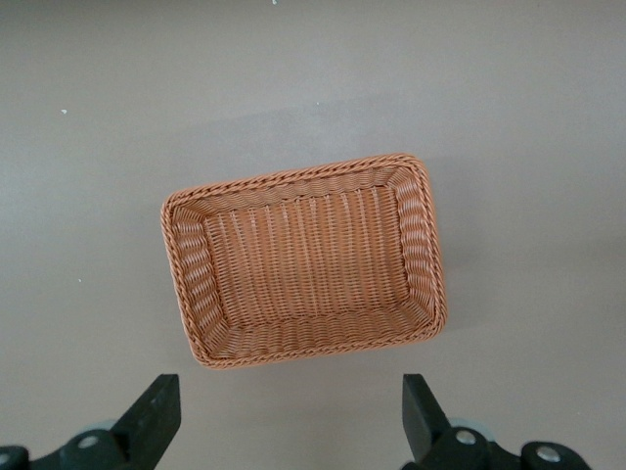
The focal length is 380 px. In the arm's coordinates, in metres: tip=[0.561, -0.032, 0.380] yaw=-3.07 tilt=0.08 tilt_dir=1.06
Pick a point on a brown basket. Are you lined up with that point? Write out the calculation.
Brown basket: pixel (309, 261)
Going straight down, the gripper lands at: (320, 241)
Error right in the image ≈ -0.017 m
Error up in the image ≈ -0.029 m
Image right, in the arm's axes = (cos(yaw), sin(yaw)) = (cos(-3.07), sin(-3.07)) = (-0.997, -0.072)
Image up, in the arm's axes = (-sin(yaw), cos(yaw)) = (0.072, -0.997)
Move = error right × image right + error up × image up = -0.017 × (-0.997, -0.072) + (-0.029) × (0.072, -0.997) = (0.015, 0.030) m
New position = tip + move = (0.561, -0.032) + (0.015, 0.030) = (0.576, -0.002) m
Length of the move = √(0.015² + 0.030²) = 0.034 m
Lined up (within 0.02 m)? 0.034 ≥ 0.02, so no
